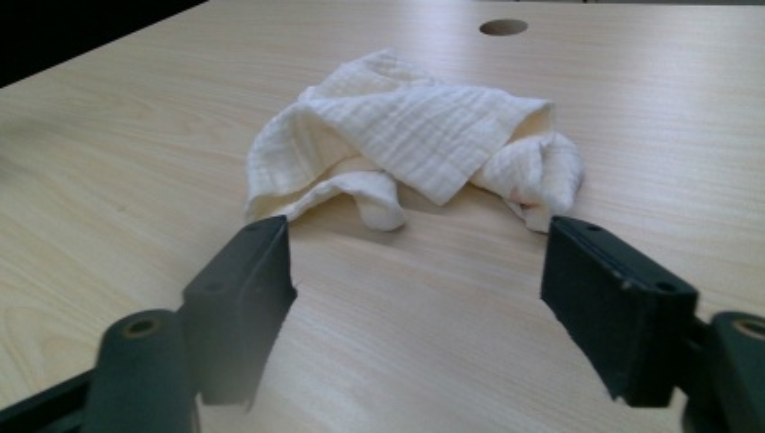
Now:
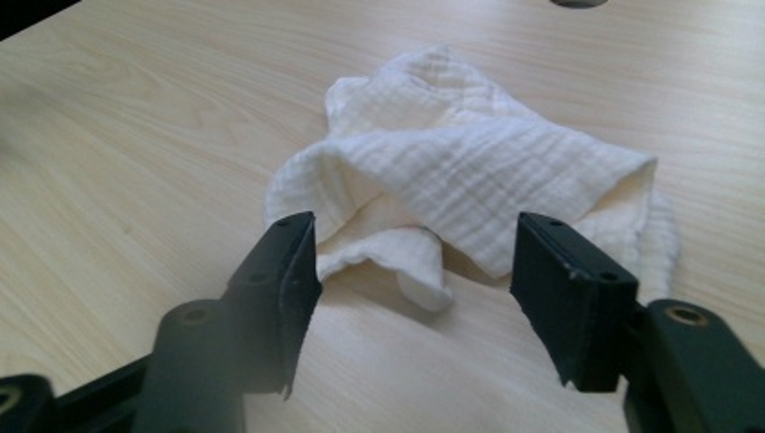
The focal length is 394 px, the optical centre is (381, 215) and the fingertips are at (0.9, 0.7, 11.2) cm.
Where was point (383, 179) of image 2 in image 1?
[344, 126]
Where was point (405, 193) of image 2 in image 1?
[362, 139]
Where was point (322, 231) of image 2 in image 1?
[295, 182]
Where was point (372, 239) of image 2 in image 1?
[338, 176]
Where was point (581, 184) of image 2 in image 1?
[499, 123]
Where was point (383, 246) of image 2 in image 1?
[346, 178]
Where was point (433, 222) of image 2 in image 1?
[387, 161]
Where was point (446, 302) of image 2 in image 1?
[400, 219]
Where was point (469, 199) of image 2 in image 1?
[414, 140]
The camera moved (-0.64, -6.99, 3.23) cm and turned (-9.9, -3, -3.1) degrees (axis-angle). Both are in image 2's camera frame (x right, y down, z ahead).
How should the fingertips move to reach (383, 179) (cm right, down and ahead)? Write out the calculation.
Same point in image 1: (344, 126)
Lens distortion: small
With the camera's turn undone = (344, 126) rotated by (9.9, 3, 3.1) degrees = (370, 50)
Parallax in y = 50 - 179 = -129 px
Pixels from centre = 50 - 215 = -165 px
Depth = (focal length * move down - pixels from centre * move ahead) / parallax = (394 * (-6.99) - (-165) * 3.23) / (-129) = (-2754.06 - (-532.95)) / (-129) = -2221.11 / (-129) = 17.2 cm
Right of the camera = (x - centre x) * depth / focal length = (383 - 381) * 17.2 / 394 = 0.1 cm
Down from the camera = (y - centre y) * depth / focal length = (179 - 215) * 17.2 / 394 = -1.6 cm
Offset = (right, down, depth) - fingertips = (0.1, -1.6, 17.2) - (0.9, 0.7, 11.2) = (-0.8, -2.3, 6.0) cm
Between the fingers? no
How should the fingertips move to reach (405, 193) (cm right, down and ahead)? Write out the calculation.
Same point in image 1: (362, 139)
Lens distortion: small
With the camera's turn undone = (362, 139) rotated by (9.9, 3, 3.1) degrees = (388, 65)
Parallax in y = 65 - 193 = -128 px
Pixels from centre = 65 - 215 = -150 px
Depth = (focal length * move down - pixels from centre * move ahead) / parallax = (394 * (-6.99) - (-150) * 3.23) / (-128) = (-2754.06 - (-484.5)) / (-128) = -2269.56 / (-128) = 17.7 cm
Right of the camera = (x - centre x) * depth / focal length = (405 - 381) * 17.7 / 394 = 1.1 cm
Down from the camera = (y - centre y) * depth / focal length = (193 - 215) * 17.7 / 394 = -1.0 cm
Offset = (right, down, depth) - fingertips = (1.1, -1.0, 17.7) - (0.9, 0.7, 11.2) = (0.2, -1.7, 6.5) cm
Between the fingers? no
